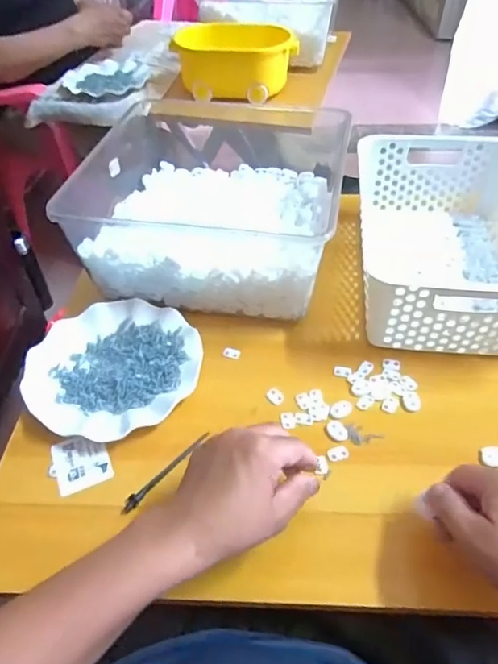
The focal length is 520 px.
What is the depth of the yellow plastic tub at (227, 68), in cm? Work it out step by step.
Edges: (170, 47), (298, 53)
Actual size across the line of sight: about 26.0 cm
Size in the image = sqrt((298 - 170)^2 + (53 - 47)^2) = 128 px
Distance from the camera = focal length * actual size / size in the image = 520 * 26.0 / 128 = 105.6 cm
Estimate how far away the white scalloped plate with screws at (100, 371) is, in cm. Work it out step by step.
Edges: (23, 369), (201, 368)
Actual size across the line of sight: about 19.3 cm
Size in the image = sqrt((201 - 23)^2 + (369 - 368)^2) = 178 px
Distance from the camera = focal length * actual size / size in the image = 520 * 19.3 / 178 = 56.4 cm
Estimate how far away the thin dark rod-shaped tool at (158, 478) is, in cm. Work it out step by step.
Edges: (123, 514), (205, 433)
Actual size across the line of sight: about 10.7 cm
Size in the image = sqrt((205 - 123)^2 + (514 - 433)^2) = 115 px
Distance from the camera = focal length * actual size / size in the image = 520 * 10.7 / 115 = 48.4 cm
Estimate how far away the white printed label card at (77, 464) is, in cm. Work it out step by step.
Edges: (49, 475), (108, 452)
Actual size across the line of sight: about 6.0 cm
Size in the image = sqrt((108 - 49)^2 + (475 - 452)^2) = 63 px
Distance from the camera = focal length * actual size / size in the image = 520 * 6.0 / 63 = 49.5 cm
